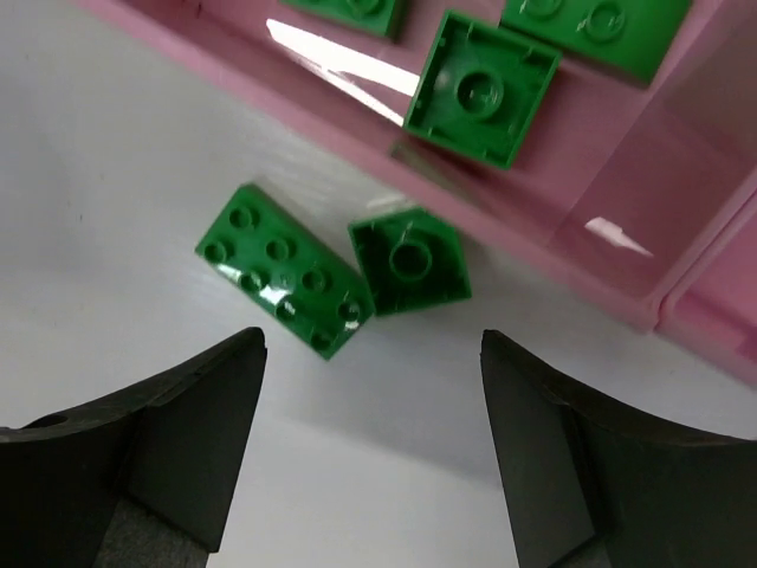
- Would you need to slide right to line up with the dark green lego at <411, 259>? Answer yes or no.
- Yes.
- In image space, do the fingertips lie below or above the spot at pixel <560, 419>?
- Above.
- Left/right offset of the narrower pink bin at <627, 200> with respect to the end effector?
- Right 0.080 meters.
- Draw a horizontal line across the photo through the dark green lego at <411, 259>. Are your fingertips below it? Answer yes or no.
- Yes.
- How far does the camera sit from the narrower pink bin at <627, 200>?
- Approx. 0.145 meters.
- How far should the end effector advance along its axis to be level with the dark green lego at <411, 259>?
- Approx. 0.017 meters.
